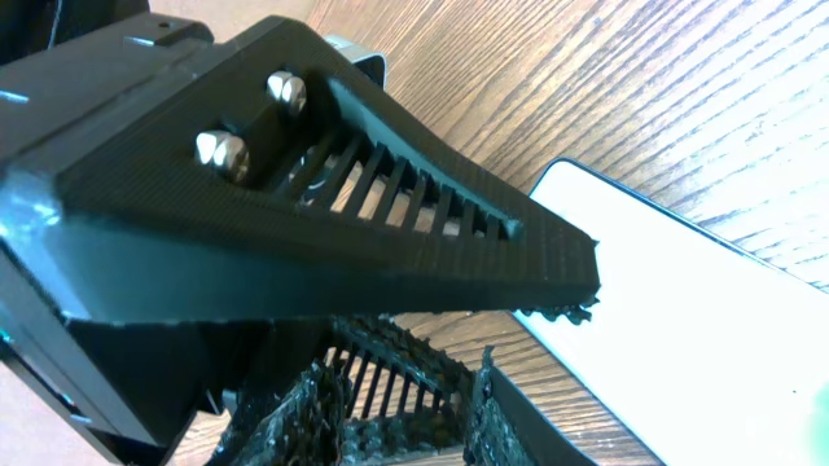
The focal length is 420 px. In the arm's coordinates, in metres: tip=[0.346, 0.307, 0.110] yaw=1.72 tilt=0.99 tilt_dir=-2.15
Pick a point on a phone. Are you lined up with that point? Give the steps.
Phone: at (697, 355)
Where the gripper would land if it went straight down: (628, 347)
Gap right in the image ≈ 0.025 m
Gap up in the image ≈ -0.001 m
Image right, in the arm's axes = (cos(yaw), sin(yaw)) = (cos(1.72), sin(1.72)) = (-0.149, 0.989)
Image up, in the arm's axes = (-sin(yaw), cos(yaw)) = (-0.989, -0.149)
Move = gap right × image right + gap up × image up = 0.025 × (-0.149, 0.989) + (-0.001) × (-0.989, -0.149) = (-0.003, 0.025) m
New position = tip + move = (0.346, 0.307) + (-0.003, 0.025) = (0.343, 0.332) m
Length of the move = √((-0.003)² + 0.025²) = 0.025 m
Lined up (within 0.02 m)? 0.025 ≥ 0.02, so no
